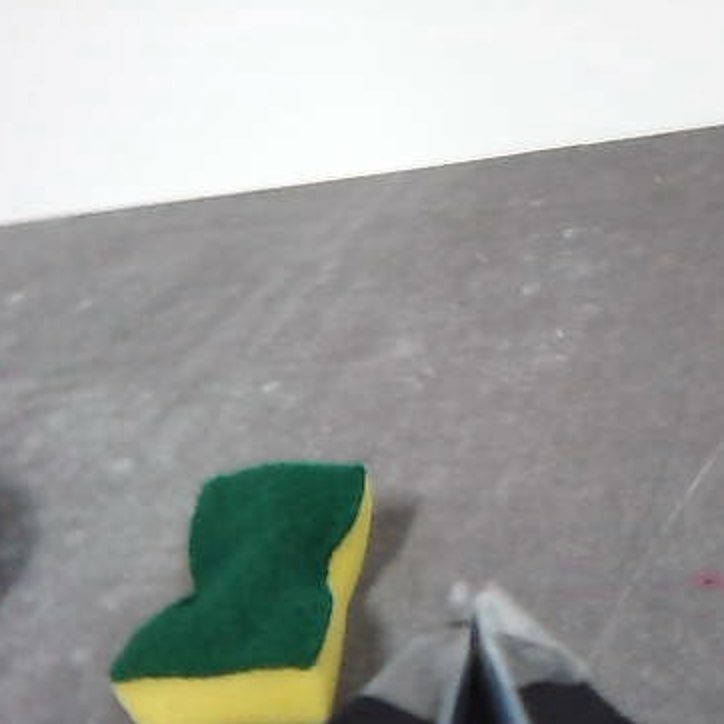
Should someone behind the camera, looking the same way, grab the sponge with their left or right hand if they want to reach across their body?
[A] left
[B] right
[B] right

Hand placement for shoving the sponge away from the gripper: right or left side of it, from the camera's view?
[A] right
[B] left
[A] right

